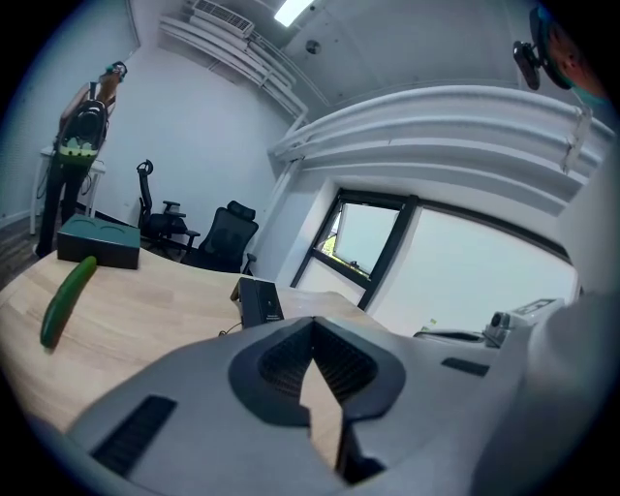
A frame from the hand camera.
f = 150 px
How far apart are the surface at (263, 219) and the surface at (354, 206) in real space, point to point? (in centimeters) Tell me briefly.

119 cm

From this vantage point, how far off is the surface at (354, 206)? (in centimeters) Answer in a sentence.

It's roughly 171 cm from the lens.

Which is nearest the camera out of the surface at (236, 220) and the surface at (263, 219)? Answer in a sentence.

The closer one is the surface at (236, 220).

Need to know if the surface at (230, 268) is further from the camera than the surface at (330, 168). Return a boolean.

False

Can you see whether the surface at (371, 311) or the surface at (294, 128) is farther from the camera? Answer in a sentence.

I think the surface at (294, 128).

